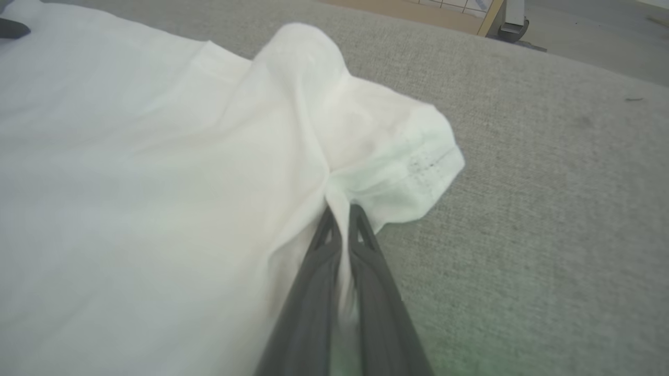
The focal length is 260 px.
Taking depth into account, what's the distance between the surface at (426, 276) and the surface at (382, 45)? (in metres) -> About 0.111 metres.
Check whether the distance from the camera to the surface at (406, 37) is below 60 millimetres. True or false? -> false
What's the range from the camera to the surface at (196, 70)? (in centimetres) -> 13.8 centimetres.
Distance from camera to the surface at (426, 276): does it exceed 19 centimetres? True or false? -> false
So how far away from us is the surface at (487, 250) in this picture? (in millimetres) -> The surface at (487, 250) sits about 90 millimetres away.
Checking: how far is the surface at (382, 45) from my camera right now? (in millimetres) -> 131 millimetres.
